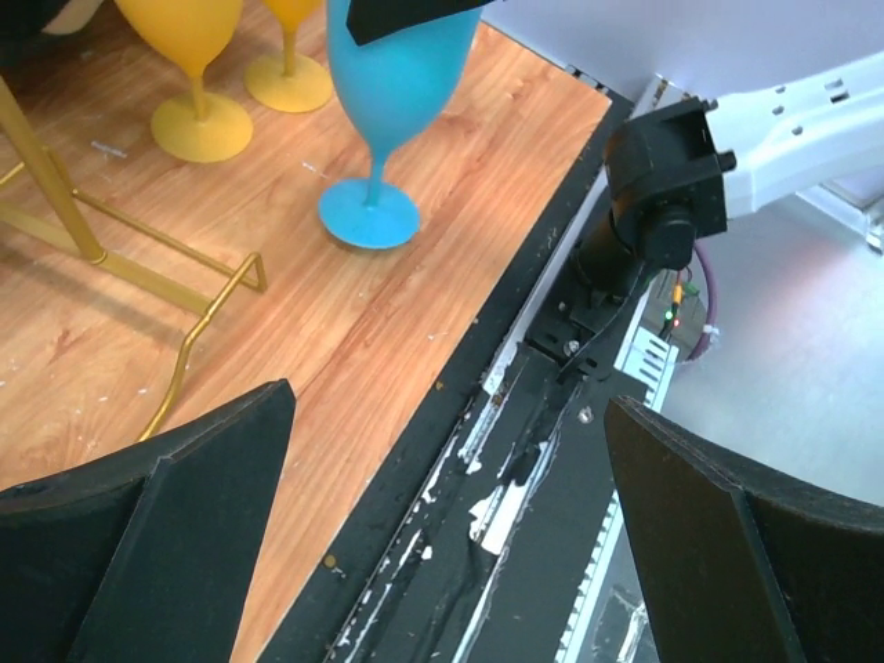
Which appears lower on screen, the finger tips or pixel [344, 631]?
Pixel [344, 631].

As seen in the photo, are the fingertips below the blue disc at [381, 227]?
Yes.

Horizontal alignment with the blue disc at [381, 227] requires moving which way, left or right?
Left.

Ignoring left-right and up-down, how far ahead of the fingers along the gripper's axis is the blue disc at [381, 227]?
9.2 in.

